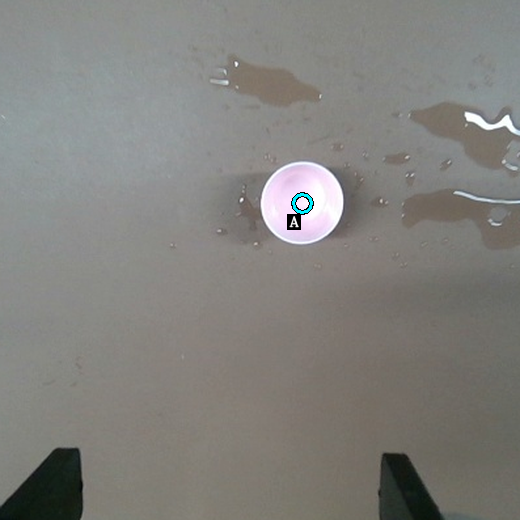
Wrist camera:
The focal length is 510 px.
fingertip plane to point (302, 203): 35.3 cm
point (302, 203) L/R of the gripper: right
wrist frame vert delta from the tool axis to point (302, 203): up: 11.6 cm
